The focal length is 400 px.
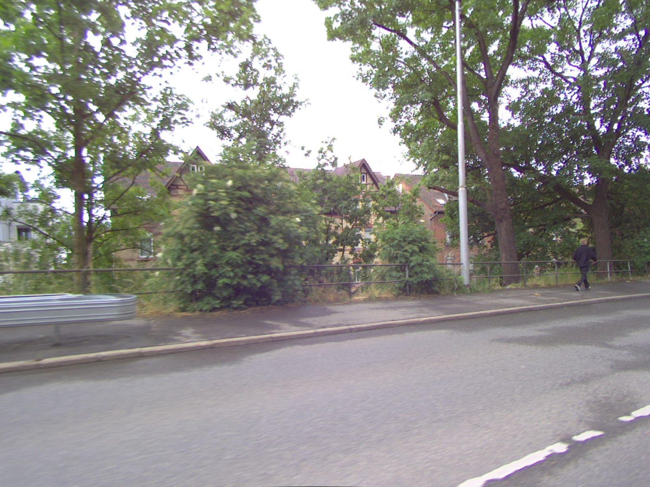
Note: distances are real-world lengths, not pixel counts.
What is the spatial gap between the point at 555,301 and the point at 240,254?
873 centimetres

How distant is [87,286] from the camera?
25.0 feet

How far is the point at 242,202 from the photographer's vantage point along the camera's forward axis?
8810 mm

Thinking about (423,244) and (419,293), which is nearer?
(419,293)

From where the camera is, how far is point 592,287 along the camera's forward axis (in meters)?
13.8

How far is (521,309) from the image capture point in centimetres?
988

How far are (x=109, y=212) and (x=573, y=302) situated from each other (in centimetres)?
1655

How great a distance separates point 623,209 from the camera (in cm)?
2296

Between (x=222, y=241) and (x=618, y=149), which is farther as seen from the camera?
(x=618, y=149)

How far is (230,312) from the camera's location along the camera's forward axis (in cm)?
851

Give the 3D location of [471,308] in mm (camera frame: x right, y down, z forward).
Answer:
(3419, 1462, 9386)

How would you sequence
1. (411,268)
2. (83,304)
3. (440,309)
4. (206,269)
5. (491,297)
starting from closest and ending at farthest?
(83,304), (206,269), (440,309), (491,297), (411,268)

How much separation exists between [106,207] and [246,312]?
10888mm

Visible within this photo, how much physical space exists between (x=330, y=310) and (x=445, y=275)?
5385 millimetres

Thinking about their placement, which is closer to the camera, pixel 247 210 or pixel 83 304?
pixel 83 304

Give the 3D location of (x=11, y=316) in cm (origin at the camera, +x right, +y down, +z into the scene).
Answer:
(-420, 94, 528)

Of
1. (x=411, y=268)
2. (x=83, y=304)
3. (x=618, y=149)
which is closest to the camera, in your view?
(x=83, y=304)

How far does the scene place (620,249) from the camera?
19.4 metres

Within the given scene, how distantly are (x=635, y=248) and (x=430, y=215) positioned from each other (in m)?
25.2

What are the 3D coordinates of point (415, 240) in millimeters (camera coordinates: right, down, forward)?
(2689, -70, 12002)

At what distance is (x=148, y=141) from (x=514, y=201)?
2244 cm

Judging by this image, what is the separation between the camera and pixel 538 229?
2164 centimetres

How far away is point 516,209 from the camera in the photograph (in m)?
23.0
